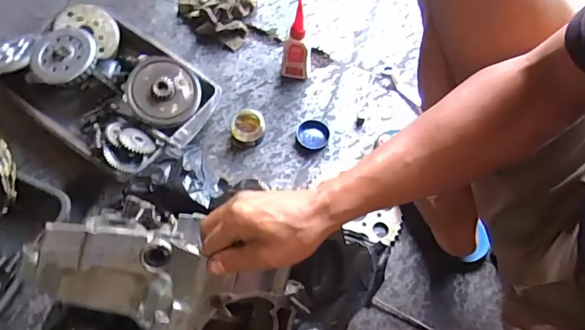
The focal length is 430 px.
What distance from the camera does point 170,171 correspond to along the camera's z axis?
58.0 cm

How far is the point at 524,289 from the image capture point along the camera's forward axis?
473 mm

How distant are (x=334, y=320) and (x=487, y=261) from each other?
31.1cm

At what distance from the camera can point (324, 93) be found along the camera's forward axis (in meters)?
0.84

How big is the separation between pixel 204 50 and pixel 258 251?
1.962 ft

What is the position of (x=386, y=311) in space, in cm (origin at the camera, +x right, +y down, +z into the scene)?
(14.5, 22.5, 66.5)

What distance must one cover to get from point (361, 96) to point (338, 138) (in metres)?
0.11

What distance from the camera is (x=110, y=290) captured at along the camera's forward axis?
0.42m

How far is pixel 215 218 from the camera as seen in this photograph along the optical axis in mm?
414

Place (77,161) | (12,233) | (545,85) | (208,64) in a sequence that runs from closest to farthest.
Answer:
1. (545,85)
2. (12,233)
3. (77,161)
4. (208,64)

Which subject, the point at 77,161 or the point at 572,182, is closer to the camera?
the point at 572,182

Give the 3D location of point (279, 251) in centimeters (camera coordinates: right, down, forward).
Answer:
(-1.1, 7.6, 38.0)

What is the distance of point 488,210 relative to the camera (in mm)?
515

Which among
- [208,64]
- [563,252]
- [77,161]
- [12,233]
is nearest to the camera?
[563,252]

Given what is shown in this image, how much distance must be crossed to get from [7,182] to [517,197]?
70.9 cm

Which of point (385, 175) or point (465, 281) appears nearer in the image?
point (385, 175)

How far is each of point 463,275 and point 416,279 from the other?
7.8 centimetres

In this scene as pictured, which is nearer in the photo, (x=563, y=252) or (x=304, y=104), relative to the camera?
(x=563, y=252)

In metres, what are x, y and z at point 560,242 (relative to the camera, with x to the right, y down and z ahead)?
(0.283, 0.081, 0.455)

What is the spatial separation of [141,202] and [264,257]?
0.709 ft

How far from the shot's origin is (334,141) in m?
0.80

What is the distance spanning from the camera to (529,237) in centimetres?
48.2

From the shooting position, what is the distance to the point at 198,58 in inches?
33.91
